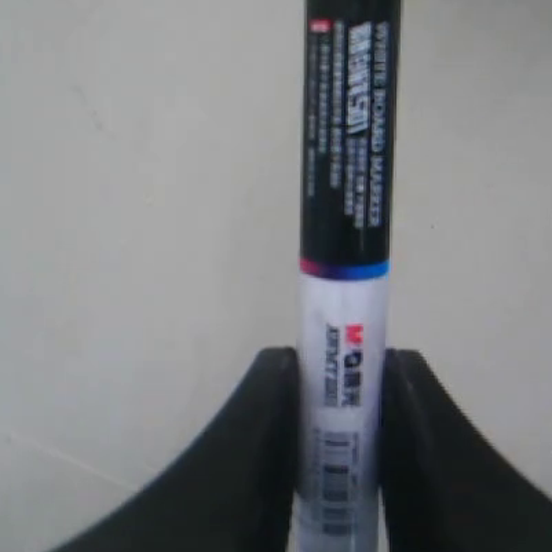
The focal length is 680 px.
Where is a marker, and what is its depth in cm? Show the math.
Position in the image: (344, 168)
Opposite edges: (300, 249), (390, 251)
Size in pixels = √((390 - 300)² + (251 - 249)²) = 90 px
True size ≈ 1.3 cm
Depth = focal length × true size / size in pixels = 680 × 1.3 / 90 = 9.8 cm
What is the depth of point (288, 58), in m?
0.21
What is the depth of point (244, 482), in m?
0.07
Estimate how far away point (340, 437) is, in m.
0.10
